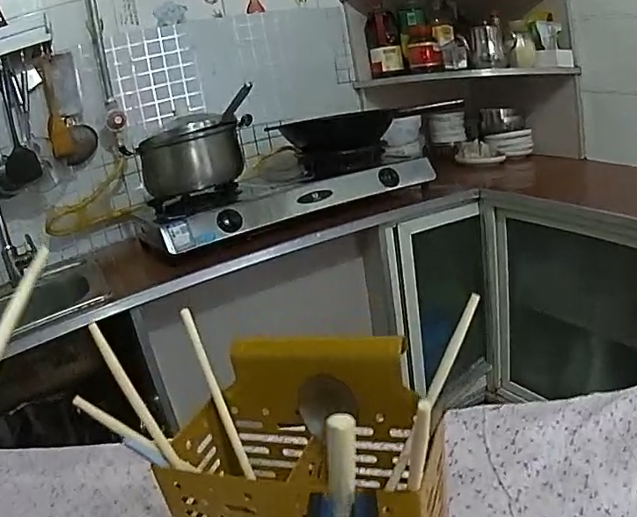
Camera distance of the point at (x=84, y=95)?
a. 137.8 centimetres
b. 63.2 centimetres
a

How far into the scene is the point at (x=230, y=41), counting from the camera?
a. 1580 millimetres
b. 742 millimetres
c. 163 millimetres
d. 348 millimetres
a

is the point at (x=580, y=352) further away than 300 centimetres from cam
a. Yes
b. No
b

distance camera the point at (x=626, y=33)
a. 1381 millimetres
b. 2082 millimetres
a

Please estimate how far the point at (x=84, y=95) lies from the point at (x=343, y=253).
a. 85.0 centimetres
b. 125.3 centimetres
a

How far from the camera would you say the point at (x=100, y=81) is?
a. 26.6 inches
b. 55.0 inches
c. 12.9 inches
b

